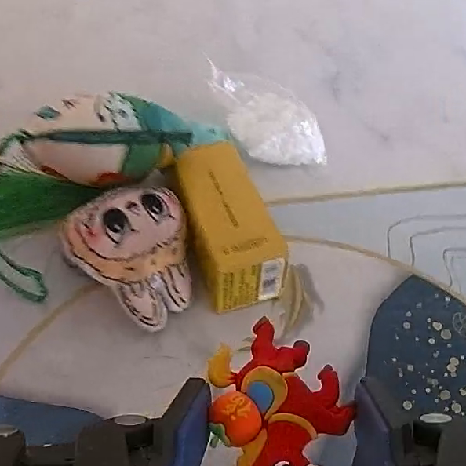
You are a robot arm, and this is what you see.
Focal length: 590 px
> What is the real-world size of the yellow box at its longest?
about 0.076 m
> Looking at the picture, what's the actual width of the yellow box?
about 0.033 m
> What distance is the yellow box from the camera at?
about 0.234 m
